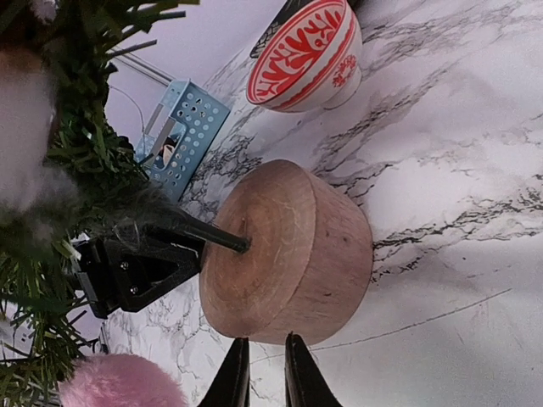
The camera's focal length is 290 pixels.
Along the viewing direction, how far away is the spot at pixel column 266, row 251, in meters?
0.15 m or so.
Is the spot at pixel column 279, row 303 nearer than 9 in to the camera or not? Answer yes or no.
Yes.
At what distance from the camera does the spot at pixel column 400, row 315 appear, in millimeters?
Somewhere near 125 mm.
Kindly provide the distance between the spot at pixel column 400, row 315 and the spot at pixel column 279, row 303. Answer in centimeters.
I get 6 cm.
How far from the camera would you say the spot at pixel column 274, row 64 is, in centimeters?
Somewhere near 26 cm.
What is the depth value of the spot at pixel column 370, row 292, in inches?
It's roughly 6 in from the lens.
